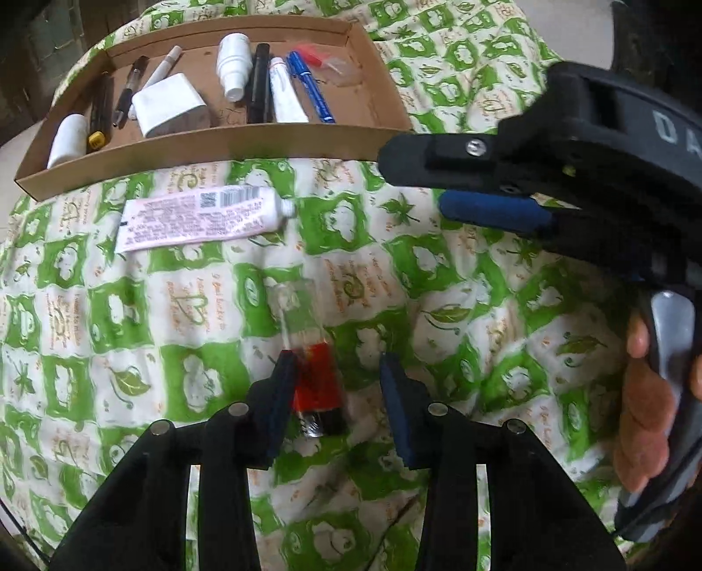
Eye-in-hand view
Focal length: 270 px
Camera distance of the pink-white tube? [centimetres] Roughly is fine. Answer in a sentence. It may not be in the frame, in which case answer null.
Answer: I'd estimate 13 cm.
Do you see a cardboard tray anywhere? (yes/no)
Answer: yes
